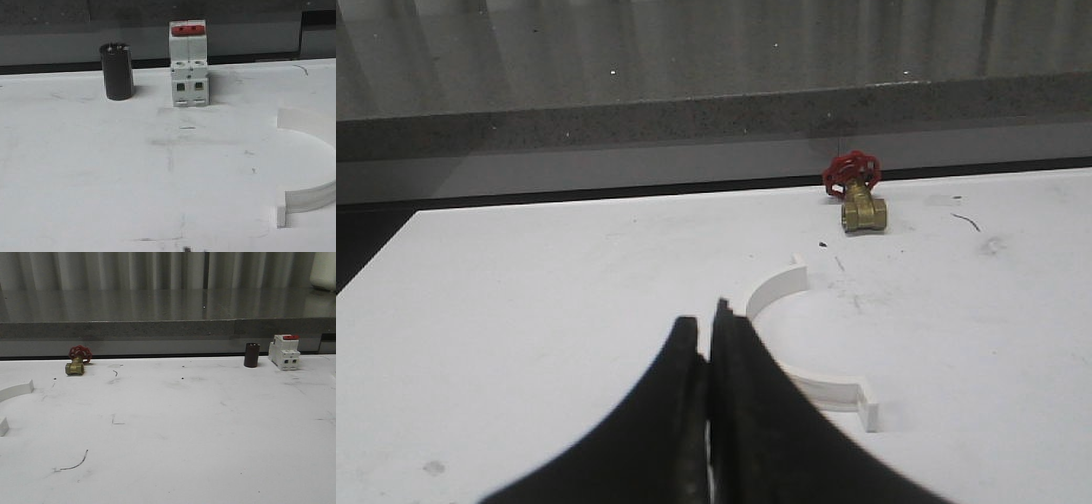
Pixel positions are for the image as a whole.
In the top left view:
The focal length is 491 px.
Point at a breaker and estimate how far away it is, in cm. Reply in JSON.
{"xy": [190, 78], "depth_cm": 46.8}
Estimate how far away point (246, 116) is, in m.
0.469
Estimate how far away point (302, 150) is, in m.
0.419
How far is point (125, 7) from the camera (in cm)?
51.9
